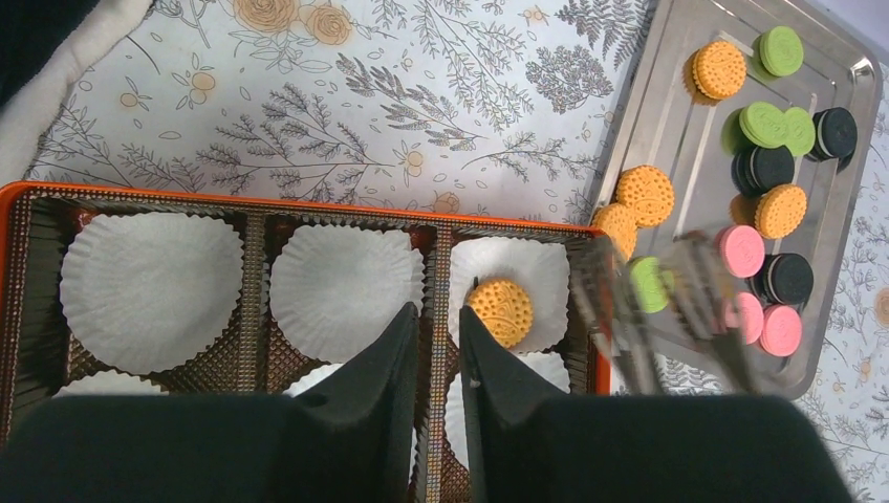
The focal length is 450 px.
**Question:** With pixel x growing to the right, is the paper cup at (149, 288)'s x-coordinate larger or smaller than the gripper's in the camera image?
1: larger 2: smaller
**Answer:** 2: smaller

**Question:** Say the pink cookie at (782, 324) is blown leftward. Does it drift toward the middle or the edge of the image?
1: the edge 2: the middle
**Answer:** 2: the middle

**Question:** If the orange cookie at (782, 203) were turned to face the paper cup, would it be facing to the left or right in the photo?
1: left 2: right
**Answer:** 1: left

